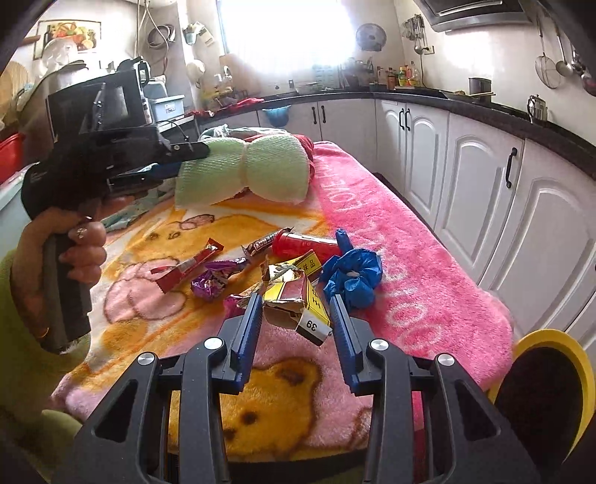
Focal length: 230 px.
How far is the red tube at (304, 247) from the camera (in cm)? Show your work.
Actual size ≈ 8.6 cm
Opposite edges: (272, 244), (340, 252)
Size in pixels = sqrt((340 - 272)^2 + (252 - 244)^2) = 68 px
Distance = focal length * actual size / size in pixels = 230 * 8.6 / 68 = 29.1 cm
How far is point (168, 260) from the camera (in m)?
0.327
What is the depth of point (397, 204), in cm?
36.4
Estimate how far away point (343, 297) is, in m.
0.210
